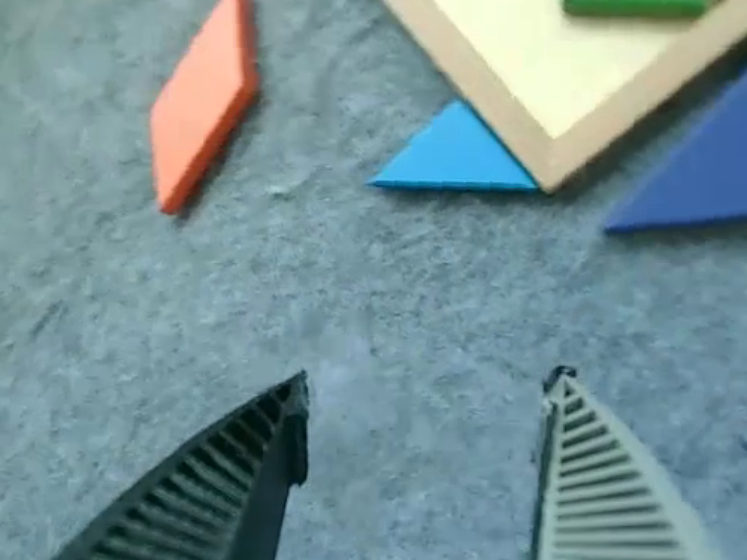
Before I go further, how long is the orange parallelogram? About 0.062 m
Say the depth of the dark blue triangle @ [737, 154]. About 0.169 m
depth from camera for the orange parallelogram About 0.221 m
